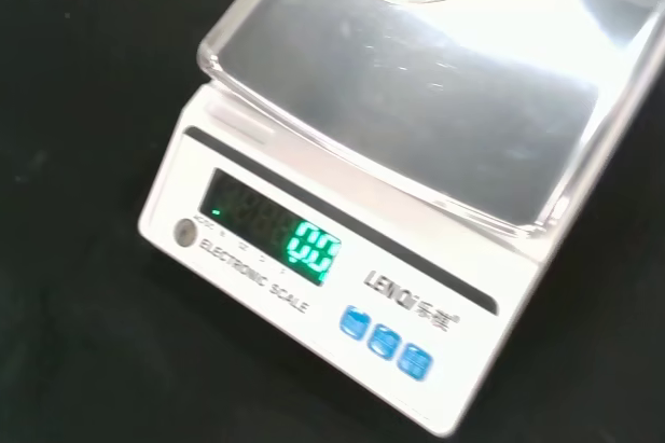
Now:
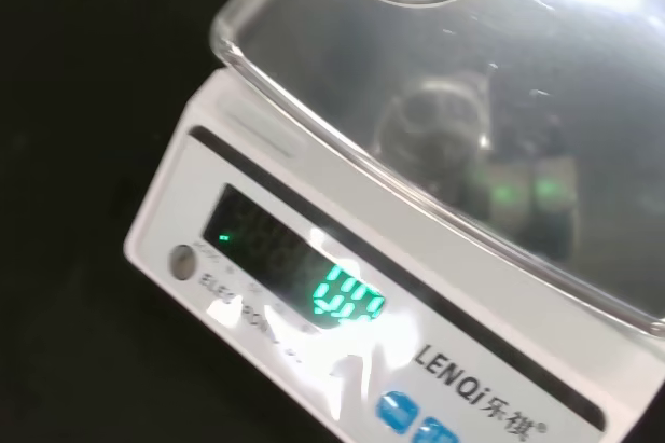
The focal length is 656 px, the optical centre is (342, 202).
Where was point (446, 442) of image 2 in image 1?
[392, 341]
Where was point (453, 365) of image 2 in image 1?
[391, 283]
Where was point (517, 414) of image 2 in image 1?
[438, 311]
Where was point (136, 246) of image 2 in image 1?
[147, 223]
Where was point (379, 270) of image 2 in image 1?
[336, 221]
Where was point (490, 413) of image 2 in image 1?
[420, 313]
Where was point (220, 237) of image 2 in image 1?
[213, 211]
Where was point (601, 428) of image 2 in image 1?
[495, 313]
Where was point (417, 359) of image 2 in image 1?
[367, 282]
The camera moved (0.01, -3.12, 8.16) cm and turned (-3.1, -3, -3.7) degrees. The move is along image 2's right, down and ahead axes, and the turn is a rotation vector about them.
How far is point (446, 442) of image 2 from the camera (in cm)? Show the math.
Match in image 1: (392, 341)
Lens distortion: small
With the camera's turn undone = (392, 341) rotated by (3.1, 3, 3.7) degrees = (418, 309)
Parallax in y = 309 - 442 = -133 px
Pixels from centre = 309 - 202 = 107 px
Depth = (focal length * move down - pixels from centre * move ahead) / parallax = (656 * (-3.12) - 107 * 8.16) / (-133) = (-2046.72 - 873.12) / (-133) = -2919.84 / (-133) = 22.0 cm
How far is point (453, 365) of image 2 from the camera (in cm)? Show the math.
Match in image 1: (391, 283)
Lens distortion: small
With the camera's turn undone = (391, 283) rotated by (3.1, 3, 3.7) degrees = (421, 252)
Parallax in y = 252 - 365 = -113 px
Pixels from centre = 252 - 202 = 50 px
Depth = (focal length * move down - pixels from centre * move ahead) / parallax = (656 * (-3.12) - 50 * 8.16) / (-113) = (-2046.72 - 408) / (-113) = -2454.72 / (-113) = 21.7 cm
